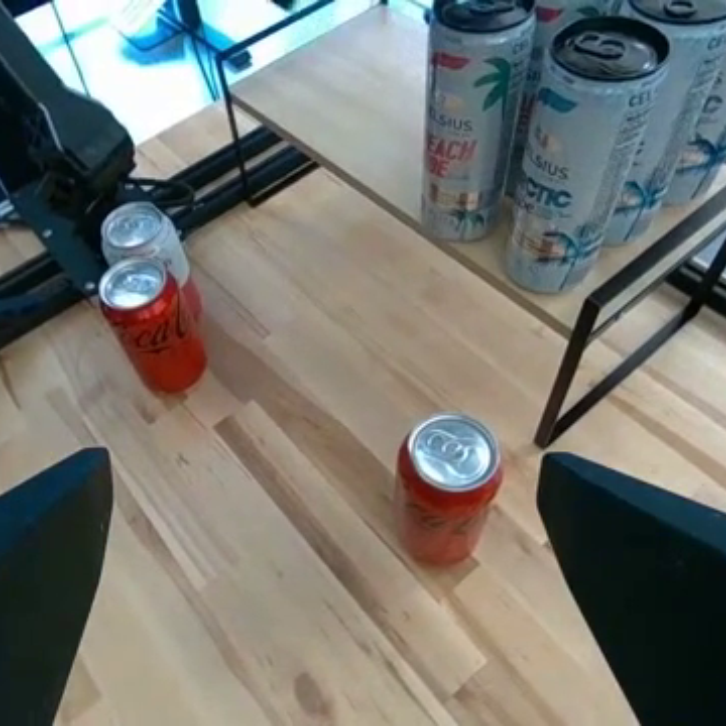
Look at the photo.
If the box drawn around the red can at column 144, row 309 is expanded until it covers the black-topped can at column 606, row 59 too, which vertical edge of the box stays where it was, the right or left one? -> Left.
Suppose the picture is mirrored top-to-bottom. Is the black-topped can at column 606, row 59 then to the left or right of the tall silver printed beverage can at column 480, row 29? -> Right.
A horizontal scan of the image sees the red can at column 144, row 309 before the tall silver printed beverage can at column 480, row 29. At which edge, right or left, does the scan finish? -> Right.
